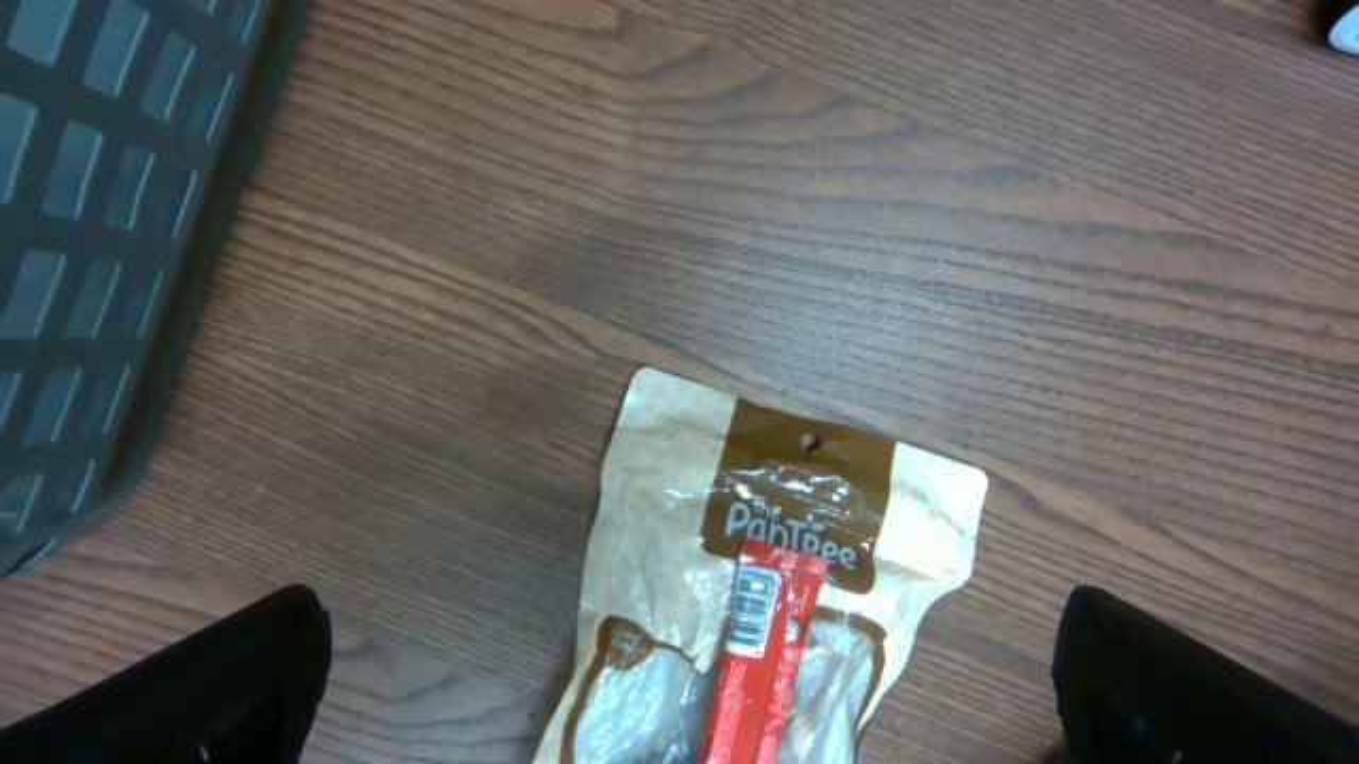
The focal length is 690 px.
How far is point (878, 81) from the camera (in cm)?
28.5
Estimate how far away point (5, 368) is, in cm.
18.9
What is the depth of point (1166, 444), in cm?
28.9
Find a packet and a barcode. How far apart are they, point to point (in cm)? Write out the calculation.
Packet: pixel (729, 470), depth ≈ 27.1 cm
Barcode: pixel (757, 580), depth ≈ 25.8 cm
Difference across the image ≈ 4.1 cm
Depth difference = 27.1 - 25.8 = 1.3 cm
Distance = √(difference across the image² + depth difference²) = √(4.1² + 1.3²) = 4.3 cm
